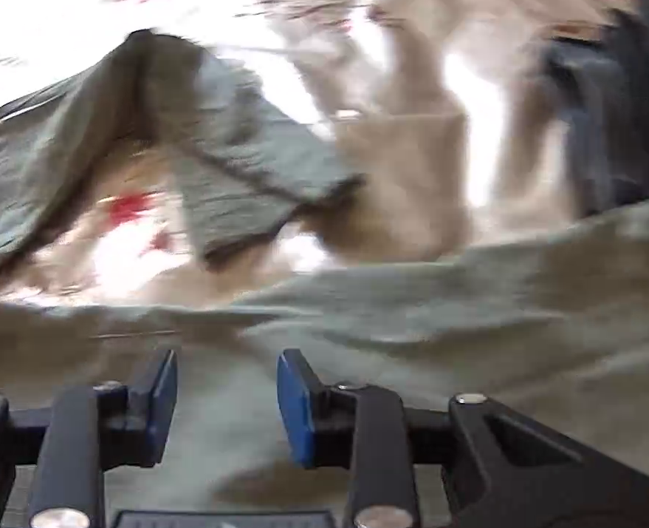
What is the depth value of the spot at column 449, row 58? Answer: The estimated depth of the spot at column 449, row 58 from the camera is 36.4 centimeters.
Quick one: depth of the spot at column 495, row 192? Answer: The spot at column 495, row 192 sits 28.2 centimeters from the camera.
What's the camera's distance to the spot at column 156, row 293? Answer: The spot at column 156, row 293 appears at a camera distance of 27.3 centimeters.
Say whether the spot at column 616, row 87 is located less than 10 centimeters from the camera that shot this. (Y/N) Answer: N
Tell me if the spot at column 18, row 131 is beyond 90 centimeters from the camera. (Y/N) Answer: N
